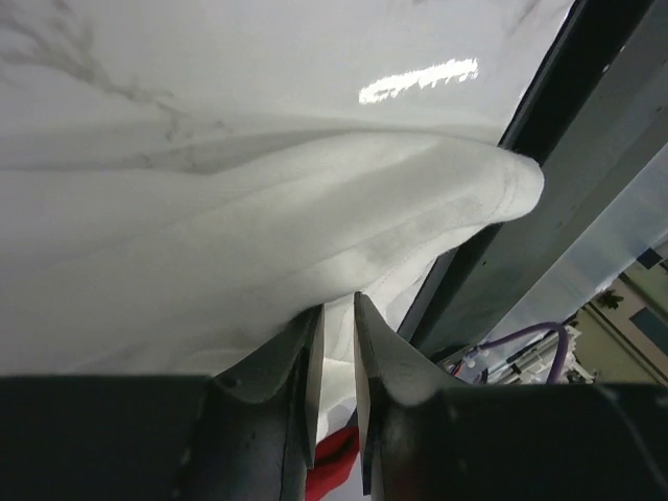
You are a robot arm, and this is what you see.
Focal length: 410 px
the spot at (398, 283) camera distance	16.4 cm
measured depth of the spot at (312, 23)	6.9 cm
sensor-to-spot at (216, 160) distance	8.2 cm
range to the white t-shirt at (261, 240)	10.5 cm
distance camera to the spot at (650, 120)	18.0 cm
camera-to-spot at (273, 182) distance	9.4 cm
